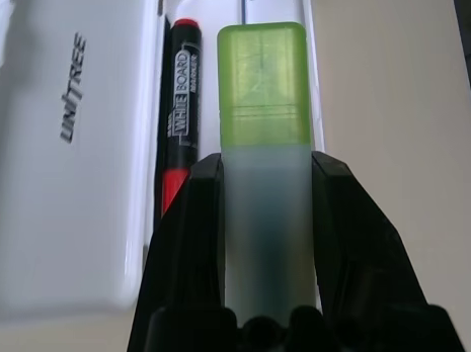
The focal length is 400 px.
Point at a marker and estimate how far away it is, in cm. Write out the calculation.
Pixel: (180, 101)
Edge pixels: (167, 116), (199, 118)
Size in the image = sqrt((199 - 167)^2 + (118 - 116)^2) = 32 px
True size ≈ 1.7 cm
Depth = focal length * true size / size in the image = 400 * 1.7 / 32 = 21.2 cm
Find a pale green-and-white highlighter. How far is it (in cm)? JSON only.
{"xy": [261, 80], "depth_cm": 11.5}
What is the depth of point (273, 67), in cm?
11.5
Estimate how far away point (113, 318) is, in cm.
19.6
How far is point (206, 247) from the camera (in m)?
0.08
